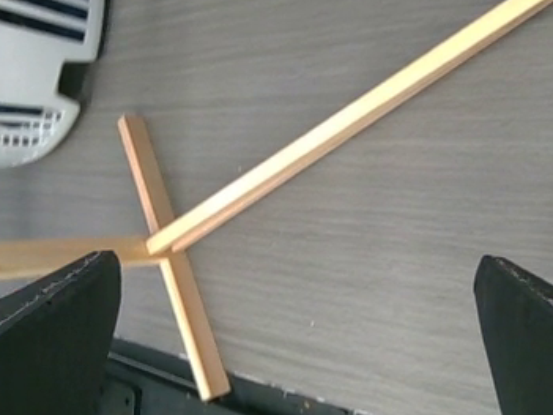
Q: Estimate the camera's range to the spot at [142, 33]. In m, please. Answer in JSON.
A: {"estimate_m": 0.61}
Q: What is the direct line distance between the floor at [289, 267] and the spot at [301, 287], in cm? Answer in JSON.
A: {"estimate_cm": 2}
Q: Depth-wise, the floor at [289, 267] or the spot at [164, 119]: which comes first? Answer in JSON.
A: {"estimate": "floor at [289, 267]"}
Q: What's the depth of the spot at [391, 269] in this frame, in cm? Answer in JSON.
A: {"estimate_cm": 44}
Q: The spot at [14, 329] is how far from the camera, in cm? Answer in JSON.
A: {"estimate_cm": 10}
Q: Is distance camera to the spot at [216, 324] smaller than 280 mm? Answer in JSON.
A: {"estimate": false}
